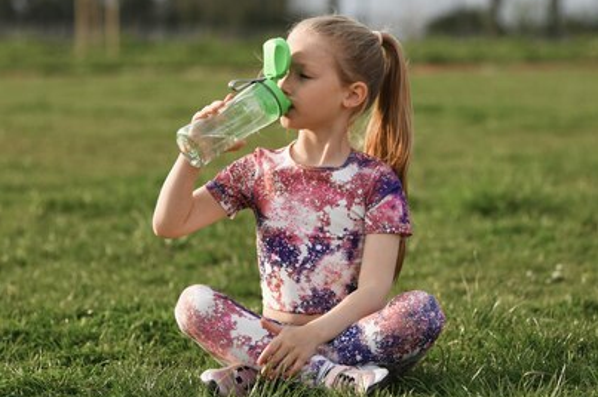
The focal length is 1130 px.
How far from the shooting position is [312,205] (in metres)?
3.67

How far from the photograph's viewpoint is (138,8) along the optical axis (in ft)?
141

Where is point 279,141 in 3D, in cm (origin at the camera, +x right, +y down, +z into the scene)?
(-20, -58, 1150)

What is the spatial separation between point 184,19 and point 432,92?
25.0m

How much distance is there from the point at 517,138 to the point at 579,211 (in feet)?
15.0

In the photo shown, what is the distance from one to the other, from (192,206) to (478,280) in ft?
7.20

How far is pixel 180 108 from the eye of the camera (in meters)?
15.3

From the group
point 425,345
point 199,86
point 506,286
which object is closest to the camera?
point 425,345

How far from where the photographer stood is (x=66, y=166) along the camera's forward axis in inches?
384

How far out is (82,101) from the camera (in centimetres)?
1668

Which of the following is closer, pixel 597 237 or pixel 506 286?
pixel 506 286

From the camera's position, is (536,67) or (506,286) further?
(536,67)

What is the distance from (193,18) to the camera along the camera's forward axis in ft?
138

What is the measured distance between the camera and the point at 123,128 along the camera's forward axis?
13.0 m

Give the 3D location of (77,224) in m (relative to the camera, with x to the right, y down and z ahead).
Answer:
(-1.34, 0.16, 6.95)

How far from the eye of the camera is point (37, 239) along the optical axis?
6.52 metres

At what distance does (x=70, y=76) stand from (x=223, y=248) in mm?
18839

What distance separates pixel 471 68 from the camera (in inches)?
1127

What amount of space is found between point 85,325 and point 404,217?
5.08 feet

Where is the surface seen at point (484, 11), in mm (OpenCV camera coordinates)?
(7300, -7391, 44205)

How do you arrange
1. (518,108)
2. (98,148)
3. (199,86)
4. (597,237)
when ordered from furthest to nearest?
(199,86) → (518,108) → (98,148) → (597,237)

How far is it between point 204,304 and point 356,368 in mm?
529

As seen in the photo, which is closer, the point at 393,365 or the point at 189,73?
the point at 393,365
